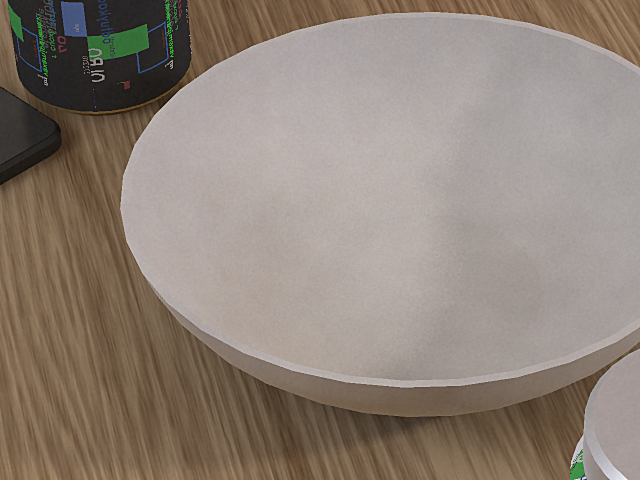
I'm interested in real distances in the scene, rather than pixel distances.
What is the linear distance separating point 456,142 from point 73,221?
0.138 m

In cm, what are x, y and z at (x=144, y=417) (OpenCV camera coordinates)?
(-5.6, 5.7, 80.5)

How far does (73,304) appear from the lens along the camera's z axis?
0.849 m

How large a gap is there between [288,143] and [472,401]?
0.165 meters

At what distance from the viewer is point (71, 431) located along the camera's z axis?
801mm

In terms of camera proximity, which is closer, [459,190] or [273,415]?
[273,415]

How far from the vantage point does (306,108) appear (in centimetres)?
88.4

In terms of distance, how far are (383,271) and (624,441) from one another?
27.5 cm

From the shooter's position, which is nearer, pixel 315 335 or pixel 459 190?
pixel 315 335

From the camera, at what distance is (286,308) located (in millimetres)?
836

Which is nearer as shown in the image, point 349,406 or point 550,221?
point 349,406

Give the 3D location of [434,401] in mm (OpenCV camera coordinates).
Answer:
(34, 48, 747)

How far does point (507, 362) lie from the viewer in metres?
0.812

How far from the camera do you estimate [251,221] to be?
0.861 metres

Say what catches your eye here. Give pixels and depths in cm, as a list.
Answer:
- bowl (400, 211): 87.4 cm

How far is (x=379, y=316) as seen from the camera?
32.77 inches

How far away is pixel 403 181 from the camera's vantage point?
0.883 metres

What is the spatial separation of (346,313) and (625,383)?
0.807 ft
